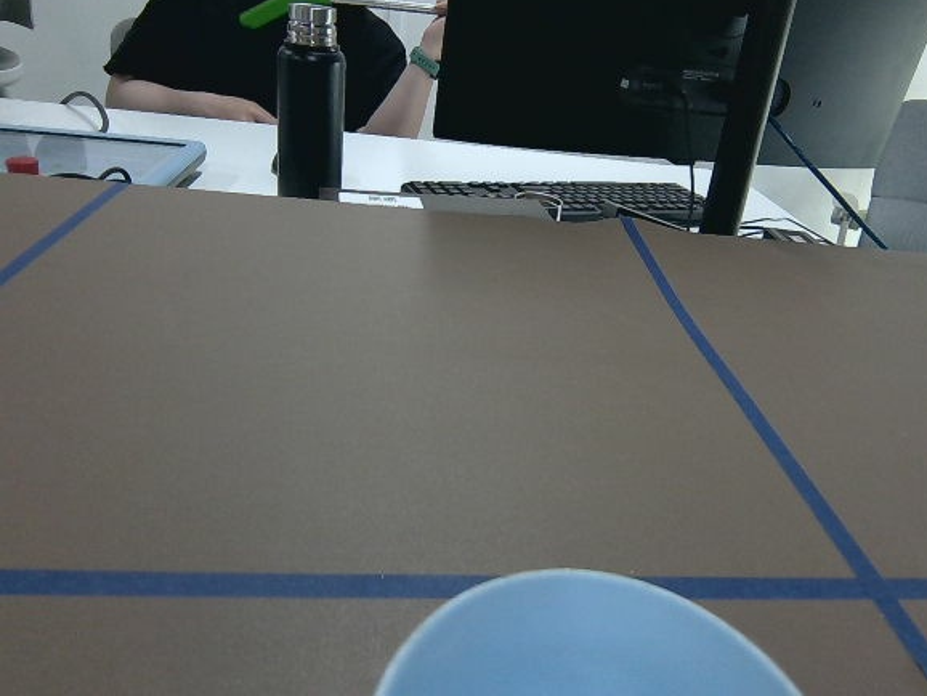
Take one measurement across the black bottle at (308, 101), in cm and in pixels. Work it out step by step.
Actual size ≈ 6.8 cm
Edges: (278, 101), (344, 101)
Apparent size = 344 - 278 = 66 px
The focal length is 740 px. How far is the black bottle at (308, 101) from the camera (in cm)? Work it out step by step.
Distance from the camera = focal length · actual size / apparent size = 740 · 6.8 / 66 = 76.2 cm
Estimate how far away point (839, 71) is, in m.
0.78
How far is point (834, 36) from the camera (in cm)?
75.3
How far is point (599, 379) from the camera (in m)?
0.39
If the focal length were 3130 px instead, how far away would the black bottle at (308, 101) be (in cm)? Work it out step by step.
Distance from the camera = focal length · actual size / apparent size = 3130 · 6.8 / 66 = 322.5 cm
